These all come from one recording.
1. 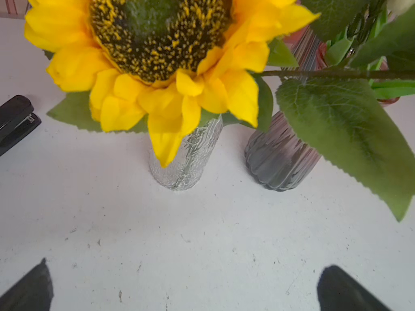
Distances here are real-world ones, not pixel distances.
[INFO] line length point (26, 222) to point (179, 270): 7.8 in
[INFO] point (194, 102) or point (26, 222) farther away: point (26, 222)
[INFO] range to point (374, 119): 6.4 in
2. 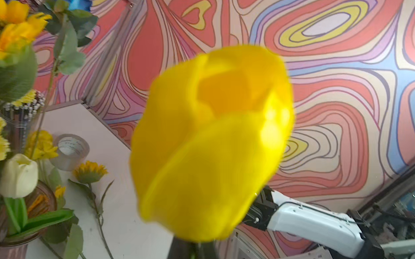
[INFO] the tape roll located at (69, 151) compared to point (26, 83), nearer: point (26, 83)
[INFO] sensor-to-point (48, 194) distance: 13.1 in
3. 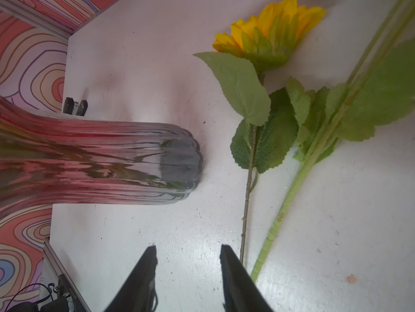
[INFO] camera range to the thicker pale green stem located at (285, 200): 7.4 in
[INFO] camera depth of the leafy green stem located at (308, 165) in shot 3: 6.8 in
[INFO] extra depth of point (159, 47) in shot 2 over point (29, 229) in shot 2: 20.6 in
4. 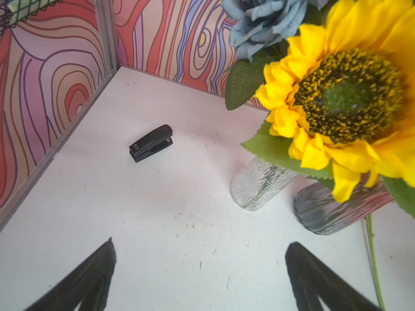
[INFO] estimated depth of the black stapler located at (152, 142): 14.8 in
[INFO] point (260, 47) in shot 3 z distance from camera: 6.2 in
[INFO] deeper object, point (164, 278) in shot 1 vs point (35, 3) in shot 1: point (164, 278) in shot 1
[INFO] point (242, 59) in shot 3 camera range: 6.0 in
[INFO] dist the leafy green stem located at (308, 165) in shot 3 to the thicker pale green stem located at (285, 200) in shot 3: 1.6 in
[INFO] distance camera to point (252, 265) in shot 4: 13.3 in
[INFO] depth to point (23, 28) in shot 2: 6.4 in
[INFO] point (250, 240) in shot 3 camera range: 8.3 in
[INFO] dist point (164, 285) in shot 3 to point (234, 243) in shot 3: 5.9 in
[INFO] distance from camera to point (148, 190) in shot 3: 7.4 in
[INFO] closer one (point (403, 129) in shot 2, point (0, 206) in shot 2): point (0, 206) in shot 2
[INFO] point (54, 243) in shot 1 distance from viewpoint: 12.8 in
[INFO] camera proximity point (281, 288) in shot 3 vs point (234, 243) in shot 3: point (281, 288) in shot 3
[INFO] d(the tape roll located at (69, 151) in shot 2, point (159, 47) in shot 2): 17.7 in
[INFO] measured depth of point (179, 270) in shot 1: 14.0 in
